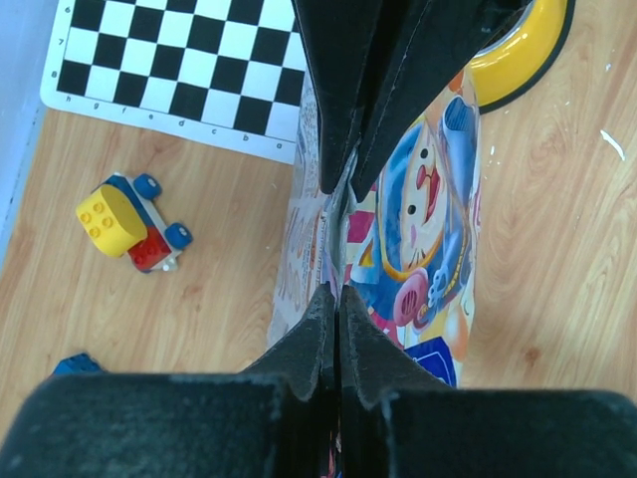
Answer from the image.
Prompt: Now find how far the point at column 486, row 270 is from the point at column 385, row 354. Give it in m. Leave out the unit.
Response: 0.350

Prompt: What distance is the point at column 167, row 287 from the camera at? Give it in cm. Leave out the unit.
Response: 48.0

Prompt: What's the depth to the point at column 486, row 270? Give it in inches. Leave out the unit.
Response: 15.9

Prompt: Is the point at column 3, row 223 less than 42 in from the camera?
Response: Yes

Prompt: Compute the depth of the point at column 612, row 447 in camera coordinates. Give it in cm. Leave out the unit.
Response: 3.0

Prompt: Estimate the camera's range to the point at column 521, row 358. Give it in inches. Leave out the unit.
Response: 15.6

